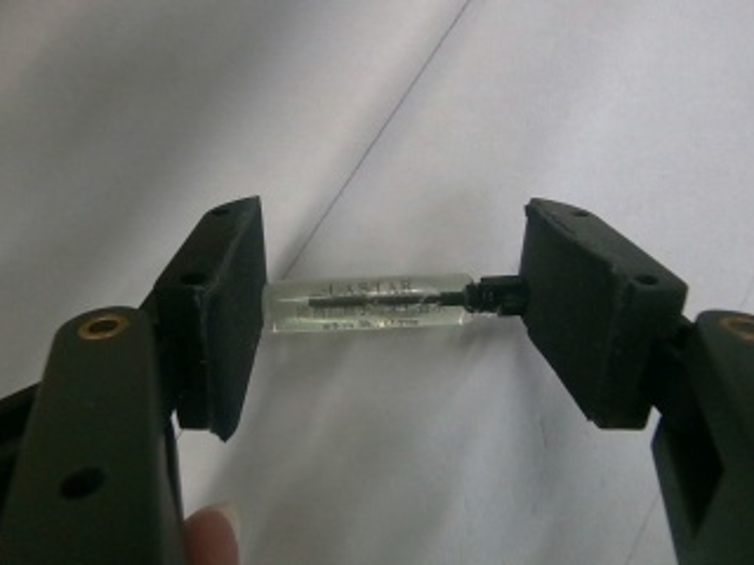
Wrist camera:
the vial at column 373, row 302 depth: 9.6 centimetres
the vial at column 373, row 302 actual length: 3.9 centimetres
